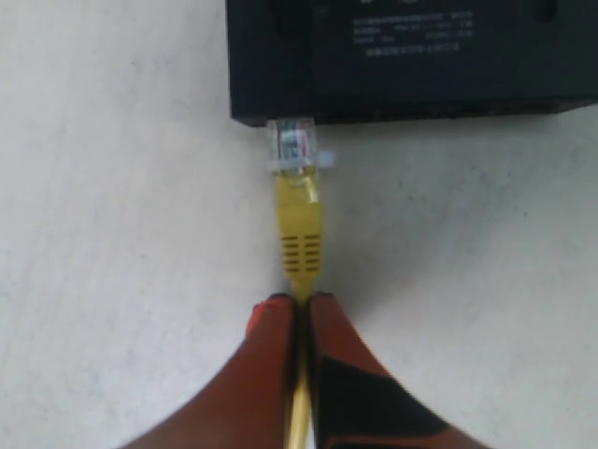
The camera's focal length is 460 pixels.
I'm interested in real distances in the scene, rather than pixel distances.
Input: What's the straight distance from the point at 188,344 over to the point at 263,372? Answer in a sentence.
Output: The Euclidean distance from the point at 188,344 to the point at 263,372 measures 2.3 in.
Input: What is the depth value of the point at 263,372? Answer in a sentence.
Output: The z-distance from the camera to the point at 263,372 is 3.1 in.
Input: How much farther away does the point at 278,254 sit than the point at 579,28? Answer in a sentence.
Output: The extra depth of the point at 278,254 over the point at 579,28 is 1.3 in.
